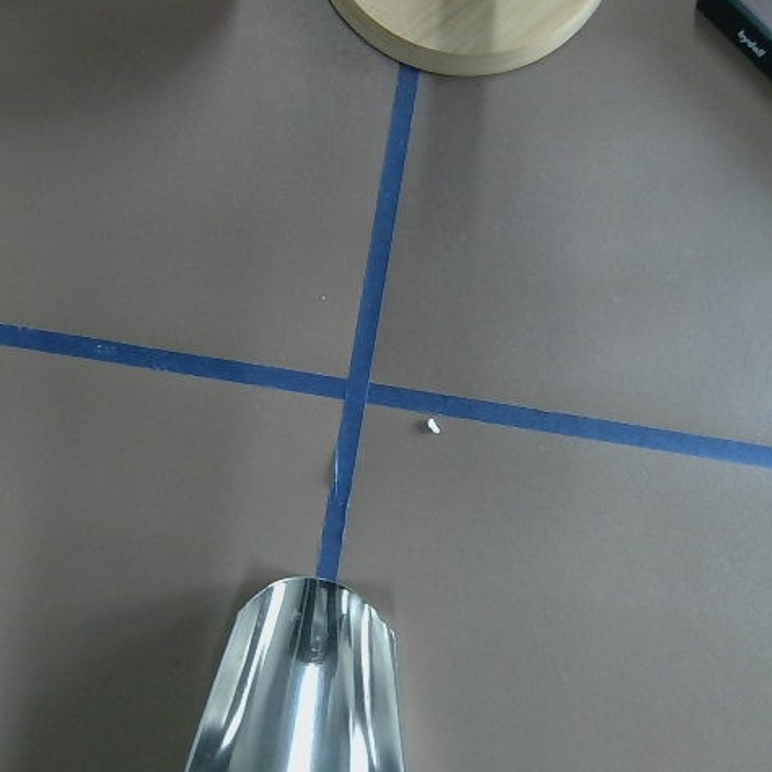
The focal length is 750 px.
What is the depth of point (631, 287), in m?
0.359
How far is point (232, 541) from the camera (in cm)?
35.2
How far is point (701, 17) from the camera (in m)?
0.366
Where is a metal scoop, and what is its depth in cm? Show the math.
Position in the image: (305, 684)
Edge pixels: (217, 675), (396, 675)
Span in pixels = 396 - 217 = 179 px
Physical span ≈ 8.0 cm
Distance from the camera = focal length · physical span / span in pixels = 750 · 8.0 / 179 = 33.5 cm
